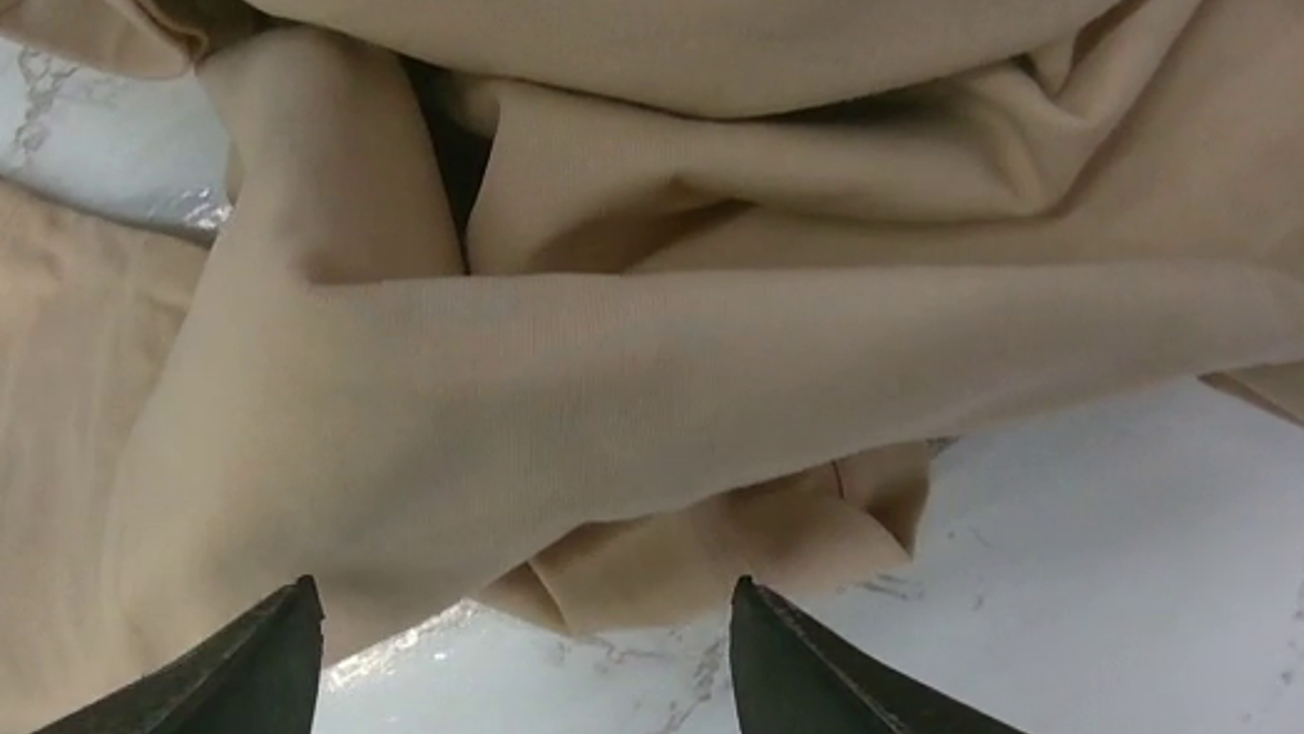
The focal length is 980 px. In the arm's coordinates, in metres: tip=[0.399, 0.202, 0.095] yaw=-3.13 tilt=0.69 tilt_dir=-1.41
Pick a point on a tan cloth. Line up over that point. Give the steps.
Tan cloth: at (1068, 200)
Going straight down, the gripper lands at: (550, 545)
Offset right in the picture ≈ 0.085 m
Offset up in the picture ≈ 0.063 m
Picture right, in the arm's axes = (cos(yaw), sin(yaw)) = (cos(-3.13), sin(-3.13)) = (-1.000, -0.012)
Picture up, in the arm's axes = (-sin(yaw), cos(yaw)) = (0.012, -1.000)
Move = offset right × picture right + offset up × picture up = 0.085 × (-1.000, -0.012) + 0.063 × (0.012, -1.000) = (-0.084, -0.064) m
Target = tip + move = (0.399, 0.202) + (-0.084, -0.064) = (0.315, 0.138) m
Distance to move = √((-0.084)² + (-0.064)²) = 0.106 m
Lined up before the move (within 0.02 m)? 0.106 ≥ 0.02, so no
